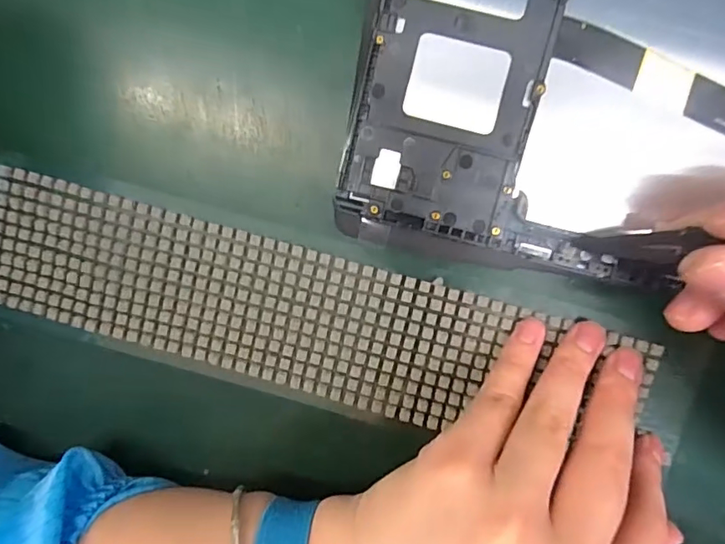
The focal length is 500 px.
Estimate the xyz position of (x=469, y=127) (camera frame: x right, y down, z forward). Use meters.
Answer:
(0.037, -0.050, 0.170)

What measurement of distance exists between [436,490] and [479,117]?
0.12 meters

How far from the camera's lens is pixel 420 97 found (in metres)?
0.17

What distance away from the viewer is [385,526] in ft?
0.55

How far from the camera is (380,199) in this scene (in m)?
0.18

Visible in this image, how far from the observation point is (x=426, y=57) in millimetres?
168

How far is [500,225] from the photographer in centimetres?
17.4

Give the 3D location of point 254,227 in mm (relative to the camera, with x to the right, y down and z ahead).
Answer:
(-45, -19, 210)

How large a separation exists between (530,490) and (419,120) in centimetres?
12.5

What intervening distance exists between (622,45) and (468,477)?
5.89 inches

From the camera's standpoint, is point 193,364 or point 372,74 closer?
point 372,74

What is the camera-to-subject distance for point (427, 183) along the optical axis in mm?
174

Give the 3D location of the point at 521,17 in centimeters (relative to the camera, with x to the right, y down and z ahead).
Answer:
(5.3, -8.5, 16.3)

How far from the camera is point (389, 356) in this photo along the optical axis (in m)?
0.21

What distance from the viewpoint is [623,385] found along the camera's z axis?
189mm

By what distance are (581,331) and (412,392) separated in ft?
0.24

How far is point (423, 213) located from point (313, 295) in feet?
0.20

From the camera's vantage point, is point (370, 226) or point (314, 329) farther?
point (314, 329)

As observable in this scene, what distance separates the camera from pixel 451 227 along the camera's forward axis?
0.581 ft

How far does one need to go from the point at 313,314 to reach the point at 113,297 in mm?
86
